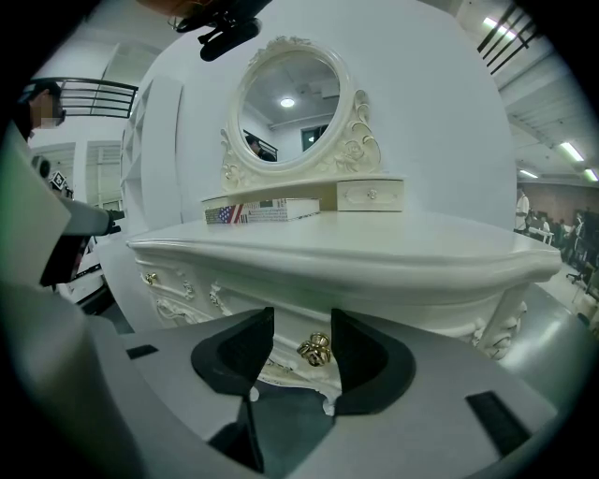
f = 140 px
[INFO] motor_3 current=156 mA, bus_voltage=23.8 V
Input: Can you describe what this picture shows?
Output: A robot gripper faces an ornate white dressing table with a round-framed mirror and a book on top, in a bright room with people in the background.
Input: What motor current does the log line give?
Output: The log line gives a motor current of 156 mA.
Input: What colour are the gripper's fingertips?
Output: Black
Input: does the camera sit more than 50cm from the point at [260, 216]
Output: no
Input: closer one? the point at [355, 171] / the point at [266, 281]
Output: the point at [266, 281]
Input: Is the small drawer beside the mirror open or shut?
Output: Shut
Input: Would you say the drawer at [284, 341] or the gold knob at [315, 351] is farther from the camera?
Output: the drawer
